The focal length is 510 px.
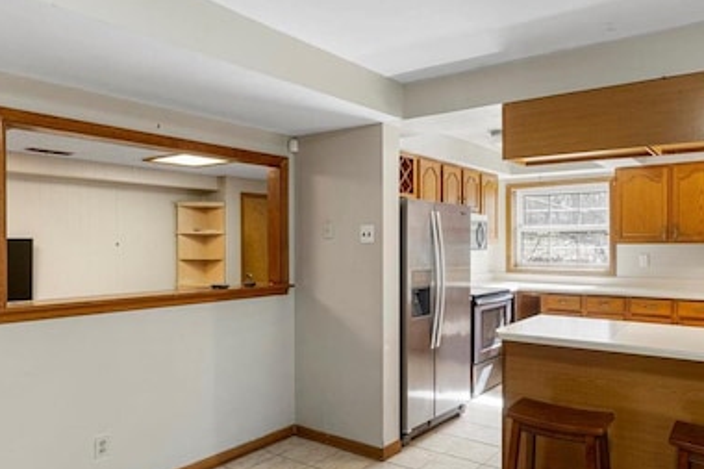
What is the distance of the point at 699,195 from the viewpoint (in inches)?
162

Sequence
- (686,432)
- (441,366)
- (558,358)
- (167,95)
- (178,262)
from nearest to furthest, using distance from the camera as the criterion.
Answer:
(686,432)
(558,358)
(167,95)
(441,366)
(178,262)

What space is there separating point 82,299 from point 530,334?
7.91 ft

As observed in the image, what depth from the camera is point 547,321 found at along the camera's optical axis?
2976 mm

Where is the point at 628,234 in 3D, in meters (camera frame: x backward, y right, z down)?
(-4.55, 2.70, 0.00)

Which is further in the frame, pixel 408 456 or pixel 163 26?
pixel 408 456

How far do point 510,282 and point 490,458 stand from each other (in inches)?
107

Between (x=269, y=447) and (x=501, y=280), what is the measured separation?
3.27 m

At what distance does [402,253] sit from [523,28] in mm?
1715

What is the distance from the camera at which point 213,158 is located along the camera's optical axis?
3.56 meters

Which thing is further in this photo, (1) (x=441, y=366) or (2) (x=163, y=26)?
(1) (x=441, y=366)

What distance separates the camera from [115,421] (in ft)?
10.0

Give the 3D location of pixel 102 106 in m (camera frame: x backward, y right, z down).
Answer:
(-3.03, -1.29, -0.68)

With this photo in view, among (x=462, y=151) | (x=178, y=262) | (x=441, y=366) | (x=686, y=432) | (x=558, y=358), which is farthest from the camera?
(x=178, y=262)

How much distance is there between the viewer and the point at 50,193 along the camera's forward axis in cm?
491

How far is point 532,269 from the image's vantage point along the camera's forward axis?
226 inches

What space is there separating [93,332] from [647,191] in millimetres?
4514

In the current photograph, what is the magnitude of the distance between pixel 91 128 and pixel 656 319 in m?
4.34

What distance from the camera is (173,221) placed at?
572 centimetres

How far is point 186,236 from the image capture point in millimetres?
5734

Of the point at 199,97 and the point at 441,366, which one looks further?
the point at 441,366

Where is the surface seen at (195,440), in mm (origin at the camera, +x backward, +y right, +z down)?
(-3390, -956, 1311)

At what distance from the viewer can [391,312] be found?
11.4 ft
